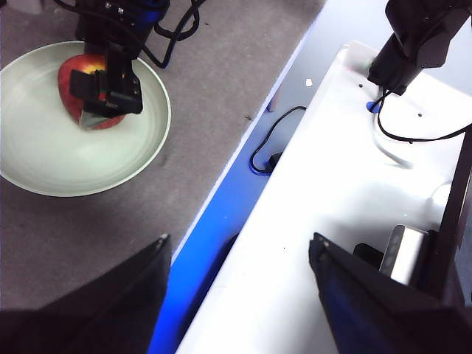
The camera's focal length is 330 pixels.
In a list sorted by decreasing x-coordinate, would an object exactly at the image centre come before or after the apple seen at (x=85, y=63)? before
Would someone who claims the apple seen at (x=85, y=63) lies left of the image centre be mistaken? no
